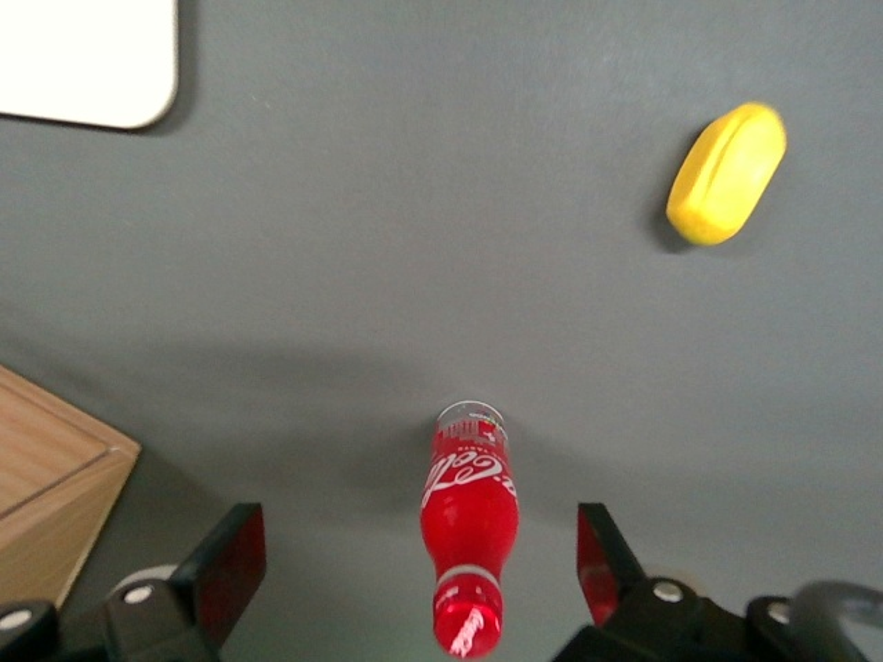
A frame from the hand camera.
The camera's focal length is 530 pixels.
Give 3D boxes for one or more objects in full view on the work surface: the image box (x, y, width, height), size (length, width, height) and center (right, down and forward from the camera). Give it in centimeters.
red coca-cola bottle: [421, 401, 98, 257]; [4.8, 4.0, 18.2]; [1.5, 8.8, 29.4] cm
yellow block: [666, 102, 120, 143]; [8.0, 4.0, 4.6]; [16.4, -9.3, 31.5] cm

